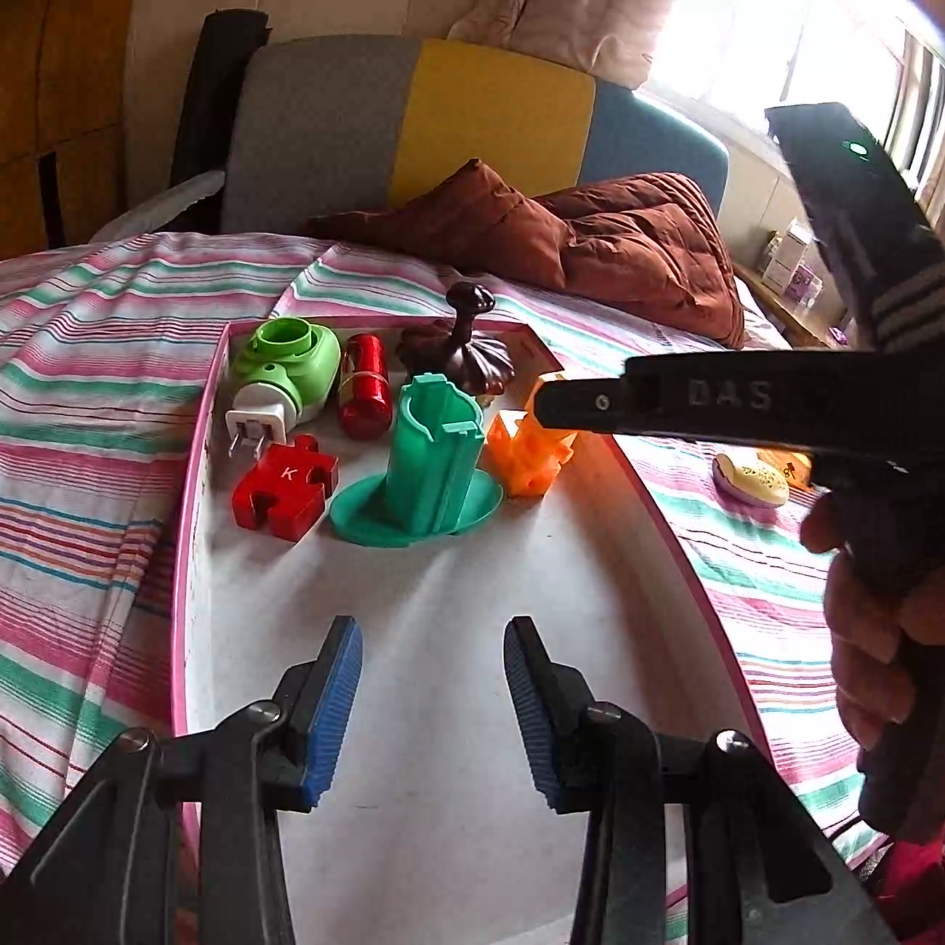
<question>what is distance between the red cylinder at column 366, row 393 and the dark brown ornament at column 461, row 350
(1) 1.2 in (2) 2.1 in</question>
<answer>2</answer>
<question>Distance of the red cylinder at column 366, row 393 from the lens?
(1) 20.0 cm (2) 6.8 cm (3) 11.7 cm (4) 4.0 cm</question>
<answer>1</answer>
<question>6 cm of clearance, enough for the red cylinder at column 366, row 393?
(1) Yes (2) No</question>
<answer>1</answer>
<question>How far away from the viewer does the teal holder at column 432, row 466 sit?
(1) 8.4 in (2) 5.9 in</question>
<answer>2</answer>
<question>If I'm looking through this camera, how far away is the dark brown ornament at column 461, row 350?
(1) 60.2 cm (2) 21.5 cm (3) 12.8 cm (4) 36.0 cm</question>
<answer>2</answer>
